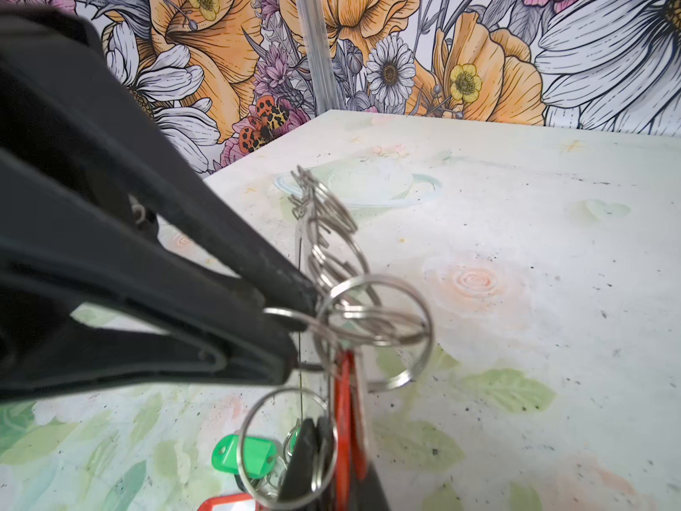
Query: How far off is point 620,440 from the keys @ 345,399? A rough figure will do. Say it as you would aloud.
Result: eighteen centimetres
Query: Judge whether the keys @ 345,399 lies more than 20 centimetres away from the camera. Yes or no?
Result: no
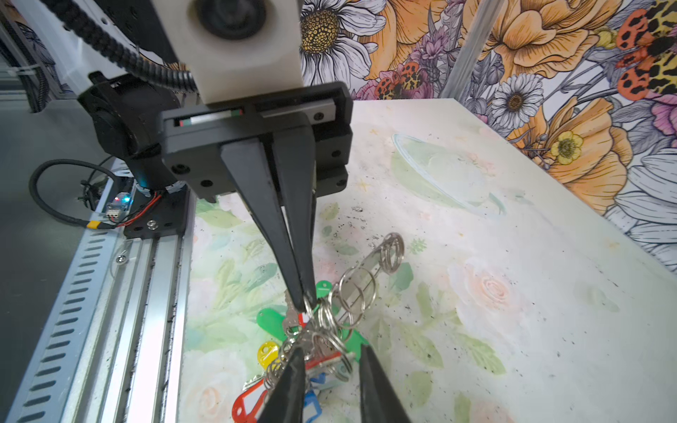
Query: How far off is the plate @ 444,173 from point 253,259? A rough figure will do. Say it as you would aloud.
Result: forty centimetres
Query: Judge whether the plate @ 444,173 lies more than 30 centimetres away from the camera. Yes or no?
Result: yes
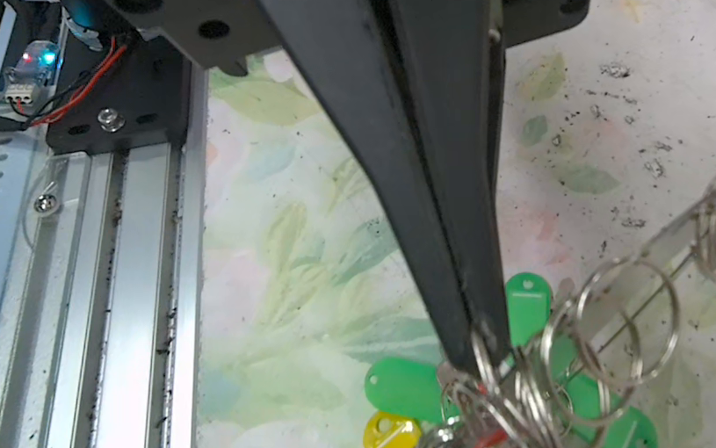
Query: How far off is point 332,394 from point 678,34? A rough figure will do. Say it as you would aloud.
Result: twenty-nine centimetres
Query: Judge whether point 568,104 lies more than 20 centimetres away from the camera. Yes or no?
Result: yes
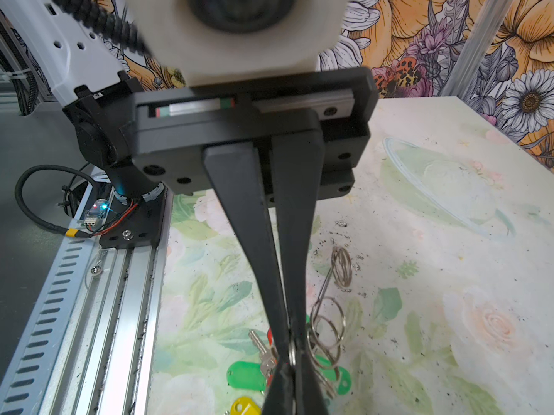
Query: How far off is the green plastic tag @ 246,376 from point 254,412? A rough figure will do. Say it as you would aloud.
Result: three centimetres
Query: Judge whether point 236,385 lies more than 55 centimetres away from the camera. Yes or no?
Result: no
